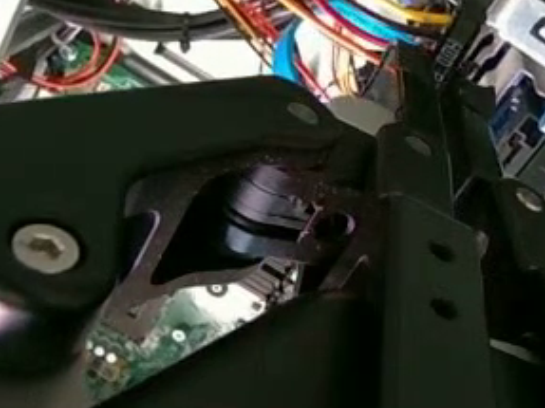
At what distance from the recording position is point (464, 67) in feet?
0.54

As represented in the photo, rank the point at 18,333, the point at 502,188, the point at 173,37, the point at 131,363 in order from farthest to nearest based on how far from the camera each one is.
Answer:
the point at 131,363 > the point at 173,37 > the point at 502,188 > the point at 18,333

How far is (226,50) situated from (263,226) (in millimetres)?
261

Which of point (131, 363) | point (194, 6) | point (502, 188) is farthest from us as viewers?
point (131, 363)

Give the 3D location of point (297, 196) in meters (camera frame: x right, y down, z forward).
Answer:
(0.004, -0.001, 0.108)

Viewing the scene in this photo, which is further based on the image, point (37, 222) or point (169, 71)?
point (169, 71)

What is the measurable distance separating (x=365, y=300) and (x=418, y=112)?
2.21 inches

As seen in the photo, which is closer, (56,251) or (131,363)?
(56,251)

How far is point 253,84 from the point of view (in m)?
0.11

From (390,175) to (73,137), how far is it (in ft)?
0.14

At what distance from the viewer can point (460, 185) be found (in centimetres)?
13.0

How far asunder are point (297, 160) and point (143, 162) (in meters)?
0.03

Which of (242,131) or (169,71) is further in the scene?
(169,71)

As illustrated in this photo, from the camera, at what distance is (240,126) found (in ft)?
0.34

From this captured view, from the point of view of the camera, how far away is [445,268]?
87mm

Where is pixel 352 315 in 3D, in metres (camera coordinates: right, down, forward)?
(0.009, 0.013, 0.087)

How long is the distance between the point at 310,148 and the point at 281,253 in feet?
0.05

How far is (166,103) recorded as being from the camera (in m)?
0.10

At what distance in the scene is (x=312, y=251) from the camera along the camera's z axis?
0.11 m

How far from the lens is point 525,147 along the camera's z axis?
19.4cm

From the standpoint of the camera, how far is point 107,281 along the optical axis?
74mm

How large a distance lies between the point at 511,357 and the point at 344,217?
0.03m

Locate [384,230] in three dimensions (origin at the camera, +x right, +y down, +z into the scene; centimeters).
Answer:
(1.4, 0.3, 9.2)
